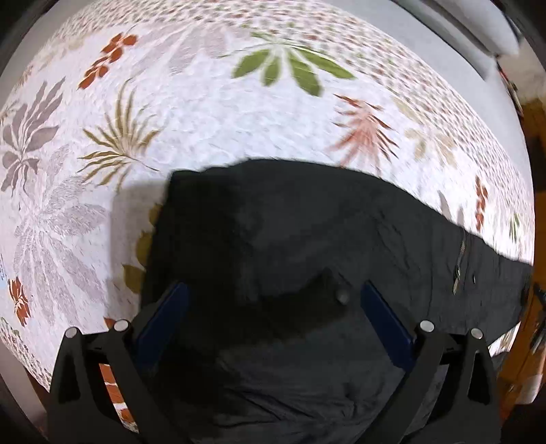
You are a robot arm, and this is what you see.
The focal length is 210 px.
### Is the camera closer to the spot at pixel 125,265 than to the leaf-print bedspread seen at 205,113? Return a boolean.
true

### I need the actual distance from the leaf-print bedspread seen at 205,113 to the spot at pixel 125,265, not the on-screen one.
138 millimeters

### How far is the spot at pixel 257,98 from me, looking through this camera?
160 millimeters

